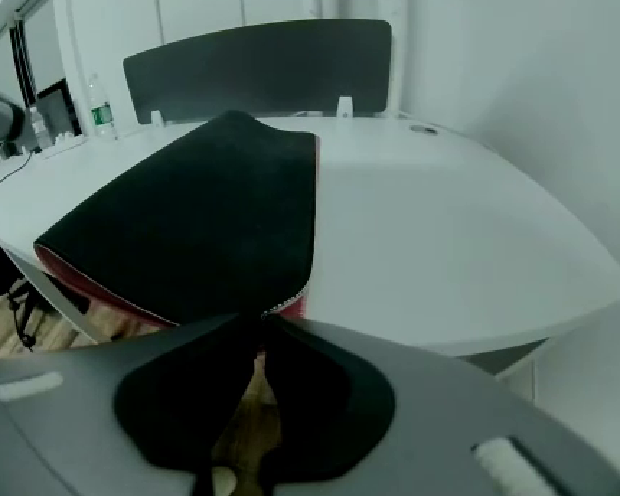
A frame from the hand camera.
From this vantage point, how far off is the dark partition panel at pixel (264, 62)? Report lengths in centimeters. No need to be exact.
43

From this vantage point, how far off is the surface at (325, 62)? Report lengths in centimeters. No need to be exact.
43

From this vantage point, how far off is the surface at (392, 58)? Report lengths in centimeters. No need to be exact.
43

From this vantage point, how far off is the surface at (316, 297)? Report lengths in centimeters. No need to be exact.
14

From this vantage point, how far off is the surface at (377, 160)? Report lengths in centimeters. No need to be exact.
31

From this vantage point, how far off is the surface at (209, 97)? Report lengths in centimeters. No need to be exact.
49

